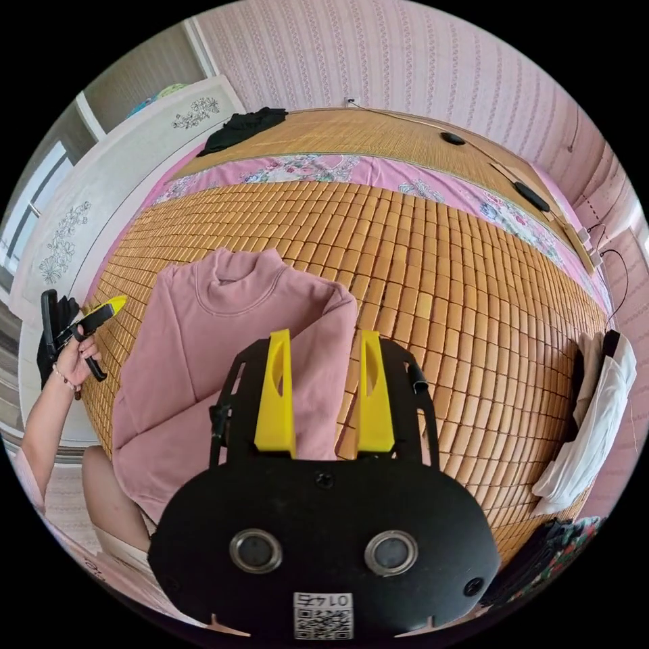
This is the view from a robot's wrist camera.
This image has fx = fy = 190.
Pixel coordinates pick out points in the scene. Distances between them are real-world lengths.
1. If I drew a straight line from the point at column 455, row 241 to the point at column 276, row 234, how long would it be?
They're about 11.3 in apart.
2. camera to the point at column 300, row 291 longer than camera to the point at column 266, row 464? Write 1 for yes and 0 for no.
1
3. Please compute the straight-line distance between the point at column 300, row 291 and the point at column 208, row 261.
Approximately 6.9 in.
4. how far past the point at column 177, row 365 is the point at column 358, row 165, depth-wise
Roughly 4.6 in.
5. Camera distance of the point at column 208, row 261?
Looks like 10.1 in.
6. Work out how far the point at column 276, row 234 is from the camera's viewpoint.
That's 11.0 in.
